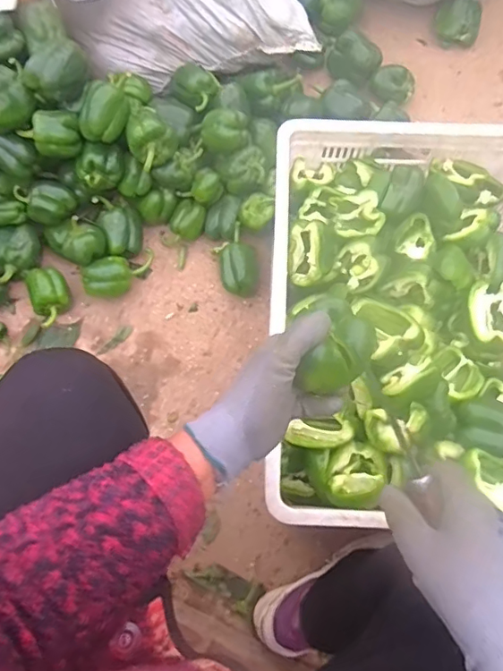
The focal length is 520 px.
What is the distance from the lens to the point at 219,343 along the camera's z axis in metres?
0.913

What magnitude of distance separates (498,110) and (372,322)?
67.7cm

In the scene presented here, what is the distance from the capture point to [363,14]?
3.622 feet

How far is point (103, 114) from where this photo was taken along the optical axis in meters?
0.808

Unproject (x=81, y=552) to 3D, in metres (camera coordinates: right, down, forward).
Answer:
(-0.113, 0.145, 0.352)

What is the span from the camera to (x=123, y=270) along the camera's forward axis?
899mm

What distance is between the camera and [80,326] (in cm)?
91.9

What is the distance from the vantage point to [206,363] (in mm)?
906

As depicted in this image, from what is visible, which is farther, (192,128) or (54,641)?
(192,128)

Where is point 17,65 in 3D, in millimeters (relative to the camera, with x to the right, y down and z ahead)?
(-370, -427, 818)

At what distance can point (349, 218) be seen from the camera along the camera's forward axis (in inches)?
28.47

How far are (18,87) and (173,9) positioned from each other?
0.299 meters

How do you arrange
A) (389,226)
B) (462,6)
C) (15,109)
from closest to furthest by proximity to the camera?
(389,226) → (15,109) → (462,6)

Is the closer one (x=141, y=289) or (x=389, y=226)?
(x=389, y=226)

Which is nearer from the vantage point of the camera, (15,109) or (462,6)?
(15,109)

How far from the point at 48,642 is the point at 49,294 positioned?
0.636 m

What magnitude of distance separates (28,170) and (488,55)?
952mm

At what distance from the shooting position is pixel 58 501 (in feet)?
1.214

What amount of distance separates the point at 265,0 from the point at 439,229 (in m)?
0.509

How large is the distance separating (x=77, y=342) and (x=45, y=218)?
0.219 m

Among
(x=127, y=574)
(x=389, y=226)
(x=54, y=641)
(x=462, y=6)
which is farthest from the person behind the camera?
(x=462, y=6)

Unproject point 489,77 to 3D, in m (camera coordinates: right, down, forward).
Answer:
(0.495, -0.539, 1.082)

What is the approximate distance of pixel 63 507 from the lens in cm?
36.6
